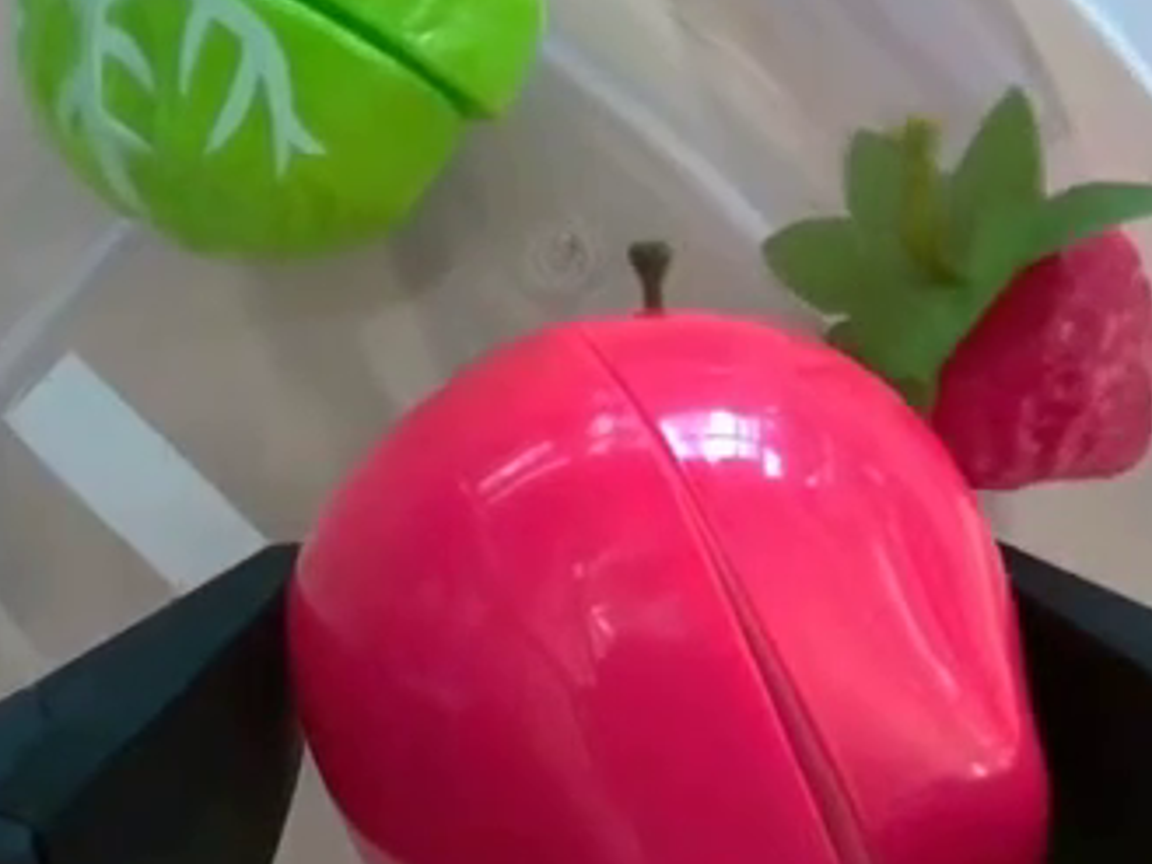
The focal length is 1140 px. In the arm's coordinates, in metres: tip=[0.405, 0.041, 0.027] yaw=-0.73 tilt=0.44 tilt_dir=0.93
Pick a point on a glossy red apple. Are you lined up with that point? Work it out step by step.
Glossy red apple: pixel (660, 641)
Going straight down, the gripper lands at: (650, 589)
Error right in the picture ≈ -0.001 m
Error up in the picture ≈ 0.000 m
Picture right, in the arm's axes = (cos(yaw), sin(yaw)) = (cos(-0.73), sin(-0.73)) = (0.745, -0.667)
Picture up, in the arm's axes = (-sin(yaw), cos(yaw)) = (0.667, 0.745)
Move = error right × picture right + error up × picture up = -0.001 × (0.745, -0.667) + 0.000 × (0.667, 0.745) = (-0.001, 0.001) m
Goal = tip + move = (0.405, 0.041) + (-0.001, 0.001) = (0.404, 0.042) m
Distance to move = √((-0.001)² + 0.001²) = 0.001 m
Lined up (within 0.02 m)? 0.001 < 0.02, so yes
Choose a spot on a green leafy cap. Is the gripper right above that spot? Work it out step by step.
Green leafy cap: pixel (901, 267)
Going straight down, the gripper lands at: (650, 589)
Error right in the picture ≈ 0.030 m
Error up in the picture ≈ 0.034 m
Picture right, in the arm's axes = (cos(yaw), sin(yaw)) = (cos(-0.73), sin(-0.73)) = (0.745, -0.667)
Picture up, in the arm's axes = (-sin(yaw), cos(yaw)) = (0.667, 0.745)
Move = error right × picture right + error up × picture up = 0.030 × (0.745, -0.667) + 0.034 × (0.667, 0.745) = (0.045, 0.005) m
Goal = tip + move = (0.405, 0.041) + (0.045, 0.005) = (0.450, 0.046) m
Distance to move = √(0.045² + 0.005²) = 0.045 m
Lined up (within 0.02 m)? 0.045 ≥ 0.02, so no
